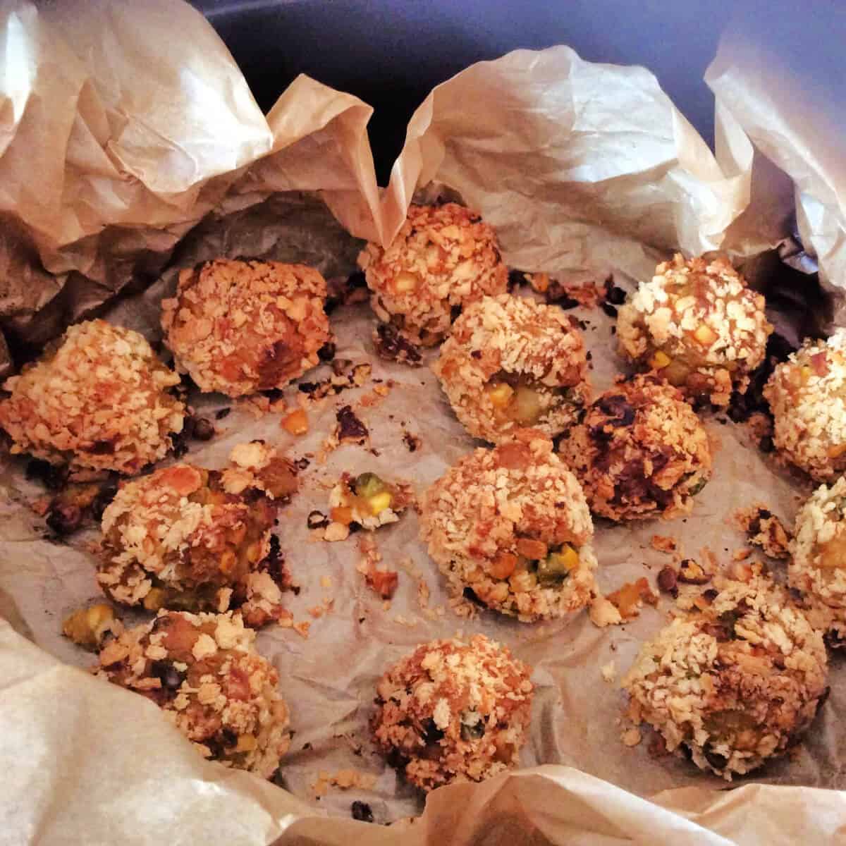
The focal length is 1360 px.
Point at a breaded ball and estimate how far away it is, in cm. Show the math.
Location: (731, 677)
Edges: (661, 733), (805, 618)
Size in pixels = sqrt((805 - 661)^2 + (733 - 618)^2) = 184 px
Actual size: about 4.8 cm
Depth = focal length * actual size / size in pixels = 1360 * 4.8 / 184 = 35.5 cm
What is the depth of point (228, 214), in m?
0.41
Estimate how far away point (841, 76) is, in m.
0.36
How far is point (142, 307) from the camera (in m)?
0.42
